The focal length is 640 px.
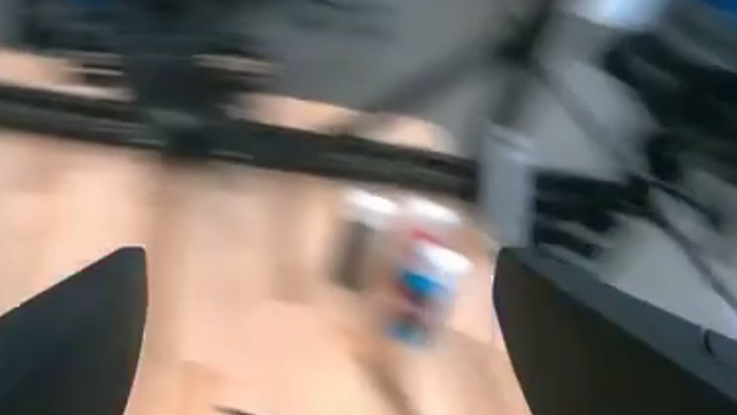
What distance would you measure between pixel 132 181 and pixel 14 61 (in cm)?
29.4

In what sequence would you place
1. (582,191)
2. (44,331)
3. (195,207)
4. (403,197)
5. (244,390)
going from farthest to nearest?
(582,191)
(403,197)
(195,207)
(244,390)
(44,331)

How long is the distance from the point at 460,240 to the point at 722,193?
1.330 feet

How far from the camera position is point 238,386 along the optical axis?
1.709 feet

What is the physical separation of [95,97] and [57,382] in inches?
30.96

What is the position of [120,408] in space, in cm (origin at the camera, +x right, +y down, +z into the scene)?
(-3.6, 2.9, 9.0)

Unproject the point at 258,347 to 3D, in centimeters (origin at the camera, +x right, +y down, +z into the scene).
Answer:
(-9.8, 12.1, 55.7)

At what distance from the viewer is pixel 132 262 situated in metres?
0.092

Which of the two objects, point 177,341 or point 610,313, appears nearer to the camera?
point 610,313

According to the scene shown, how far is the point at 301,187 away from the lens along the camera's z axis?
0.763 metres

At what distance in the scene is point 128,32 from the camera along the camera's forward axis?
21.19 inches

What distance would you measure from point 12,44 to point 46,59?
1910mm

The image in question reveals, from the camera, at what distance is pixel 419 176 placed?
0.835 m

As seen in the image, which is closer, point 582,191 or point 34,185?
point 34,185

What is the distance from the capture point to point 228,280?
23.99 inches

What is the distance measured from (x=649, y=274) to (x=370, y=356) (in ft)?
6.128

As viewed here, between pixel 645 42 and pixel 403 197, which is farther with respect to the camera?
pixel 645 42

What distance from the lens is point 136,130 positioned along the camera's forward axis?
0.728m

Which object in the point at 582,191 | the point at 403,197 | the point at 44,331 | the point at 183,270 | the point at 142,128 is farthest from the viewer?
the point at 582,191

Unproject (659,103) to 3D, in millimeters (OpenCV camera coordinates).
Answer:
(373, -137, 879)

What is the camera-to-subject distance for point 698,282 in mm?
2261

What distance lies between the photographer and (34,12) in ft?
7.345

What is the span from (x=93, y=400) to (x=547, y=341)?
6.3cm
